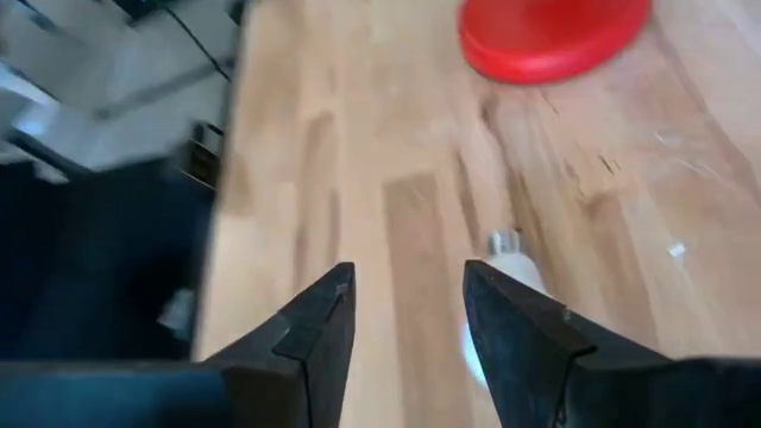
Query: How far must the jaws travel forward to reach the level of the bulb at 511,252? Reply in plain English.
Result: 137 millimeters from the fingertips.
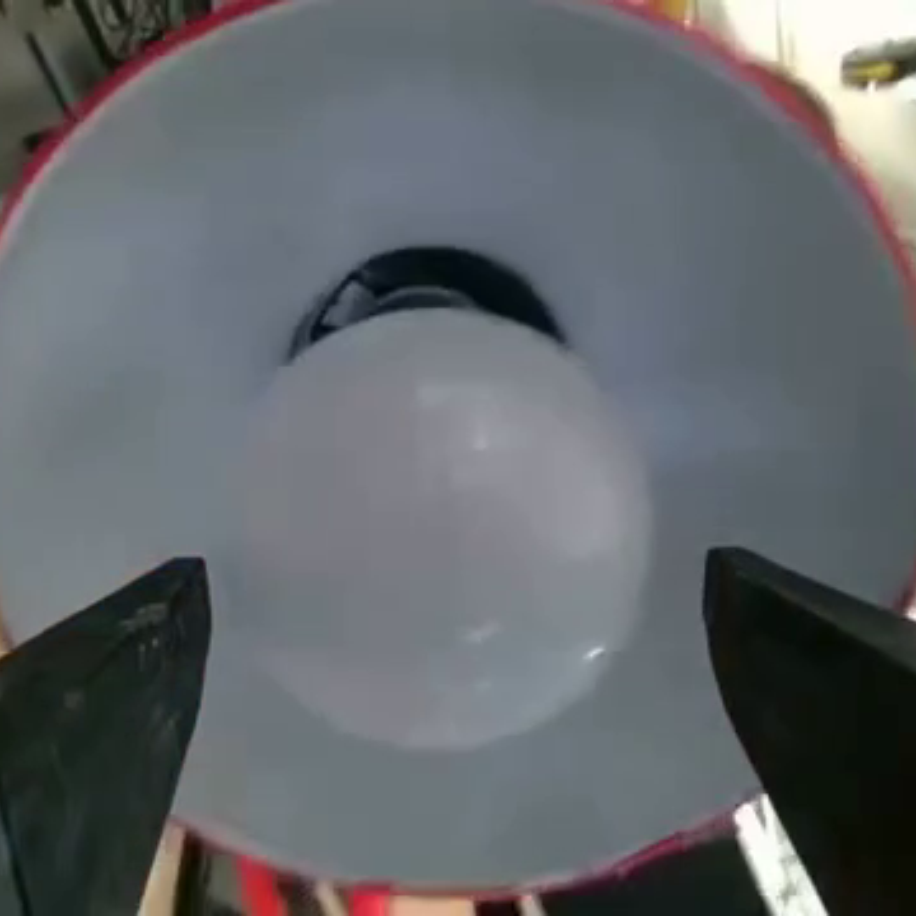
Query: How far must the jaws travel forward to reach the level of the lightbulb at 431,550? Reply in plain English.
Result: 29 millimeters from the fingertips.
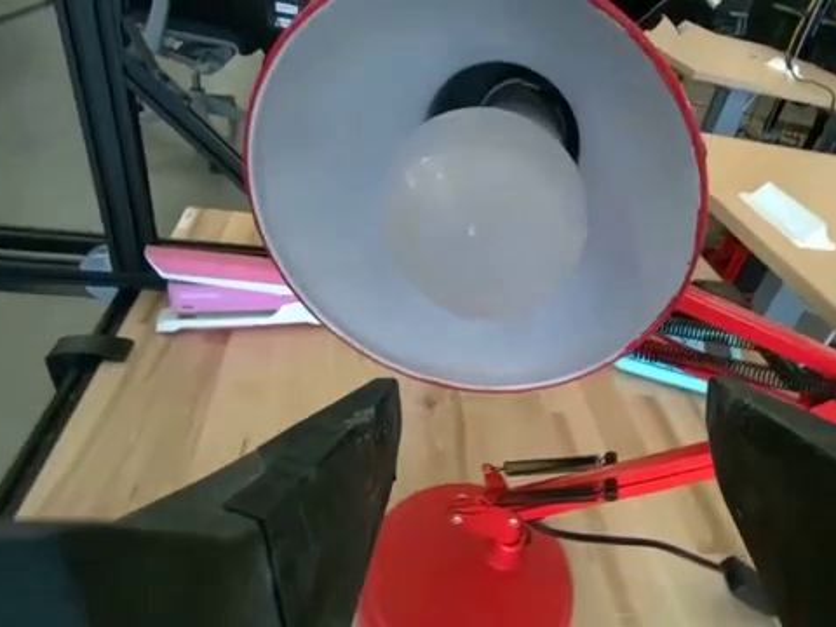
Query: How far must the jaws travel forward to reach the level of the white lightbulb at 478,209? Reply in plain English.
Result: 57 millimeters from the fingertips.
